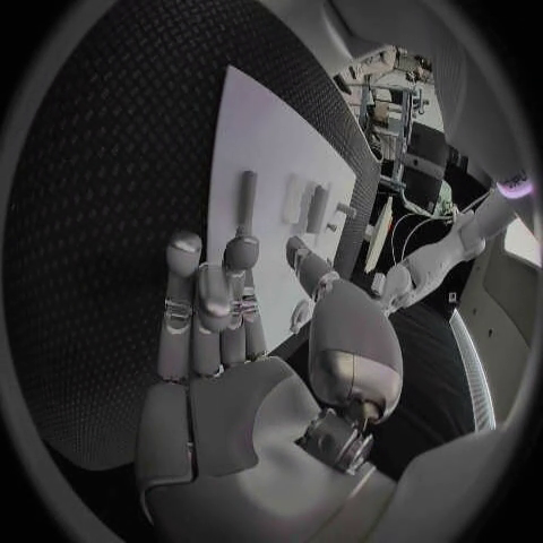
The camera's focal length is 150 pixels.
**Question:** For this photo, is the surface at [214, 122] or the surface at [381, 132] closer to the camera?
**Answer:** The surface at [214, 122].

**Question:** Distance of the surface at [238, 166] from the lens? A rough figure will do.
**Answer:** 136 mm.

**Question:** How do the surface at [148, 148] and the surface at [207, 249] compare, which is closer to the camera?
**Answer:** The surface at [148, 148].

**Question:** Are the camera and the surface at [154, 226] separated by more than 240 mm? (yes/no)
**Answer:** No.

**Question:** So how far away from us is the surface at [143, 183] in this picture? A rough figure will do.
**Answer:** 89 mm.

